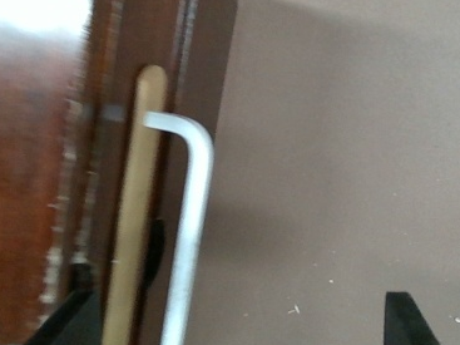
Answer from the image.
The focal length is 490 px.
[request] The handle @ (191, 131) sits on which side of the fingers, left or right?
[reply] left
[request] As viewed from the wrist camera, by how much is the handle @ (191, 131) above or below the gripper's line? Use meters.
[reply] 0.058 m up
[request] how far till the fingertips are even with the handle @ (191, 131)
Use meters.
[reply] about 0.058 m
